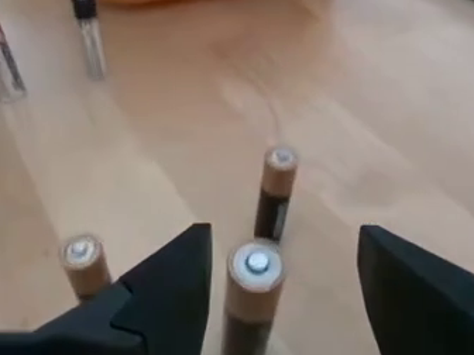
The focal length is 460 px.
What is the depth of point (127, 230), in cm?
16.8
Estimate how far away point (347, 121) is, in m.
0.218
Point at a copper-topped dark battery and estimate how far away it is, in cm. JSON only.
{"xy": [281, 159], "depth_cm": 13.7}
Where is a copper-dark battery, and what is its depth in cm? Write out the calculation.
Position in the image: (257, 272)
Edges: (224, 301), (277, 305)
Size in pixels = √((277 - 224)² + (305 - 301)²) = 53 px
Physical size ≈ 1.3 cm
Depth = focal length × physical size / size in pixels = 460 × 1.3 / 53 = 11.3 cm
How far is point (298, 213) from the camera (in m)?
0.178
